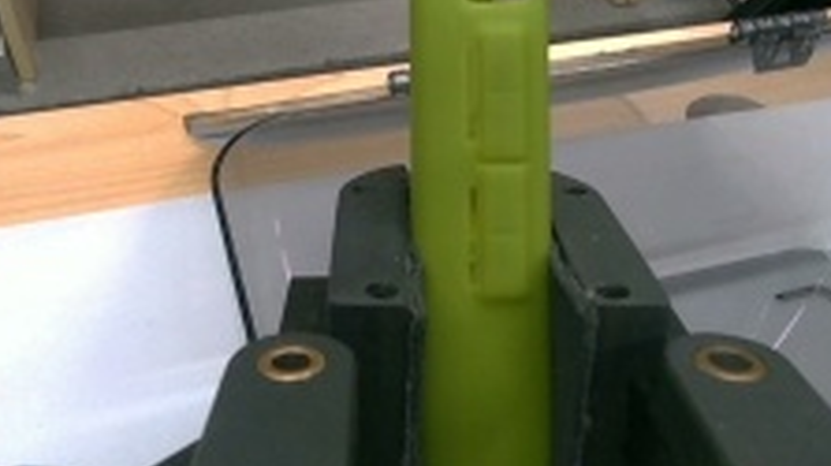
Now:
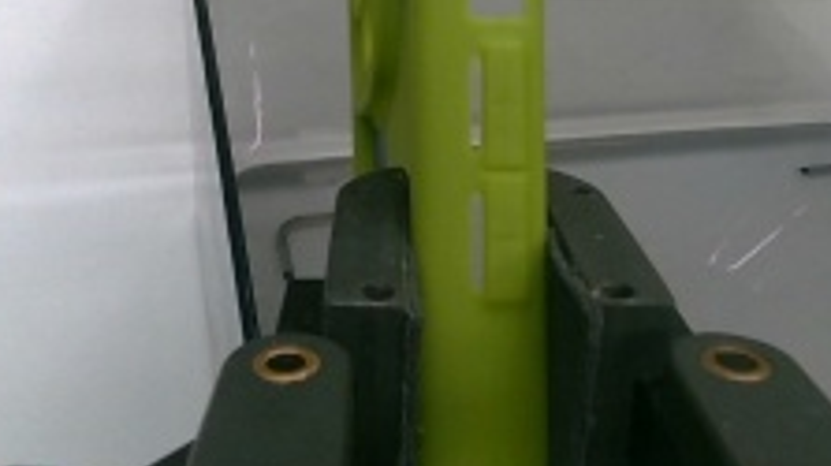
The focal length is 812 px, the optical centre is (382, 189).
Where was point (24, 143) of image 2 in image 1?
[104, 371]
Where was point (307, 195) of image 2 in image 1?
hidden
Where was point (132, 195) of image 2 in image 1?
[197, 404]
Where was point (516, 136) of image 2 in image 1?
moved
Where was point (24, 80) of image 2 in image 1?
[99, 316]
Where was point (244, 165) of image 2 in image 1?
hidden
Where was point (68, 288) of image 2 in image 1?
out of view
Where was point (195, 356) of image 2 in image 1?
out of view
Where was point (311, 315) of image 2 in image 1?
on the gripper
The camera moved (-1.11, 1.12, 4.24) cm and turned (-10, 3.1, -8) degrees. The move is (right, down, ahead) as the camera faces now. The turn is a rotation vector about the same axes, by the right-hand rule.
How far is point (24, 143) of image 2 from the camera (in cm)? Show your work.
Same point in image 1: (104, 371)
Lens distortion: small
With the camera's turn undone = (104, 371) rotated by (10, -3.1, 8) degrees = (47, 186)
Shift in y = 186 − 143 = 43 px
Pixels from centre = 186 − 189 = -3 px
Depth = (focal length × move down − pixels from centre × move ahead) ÷ shift = (812 × 1.12 − (-3) × 4.24) ÷ 43 = (909.44 − (-12.72)) ÷ 43 = 922.16 ÷ 43 = 21.4 cm
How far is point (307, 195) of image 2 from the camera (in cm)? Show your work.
Same point in image 1: hidden, so can't triangulate
Depth by eye ≈ 21.7 cm
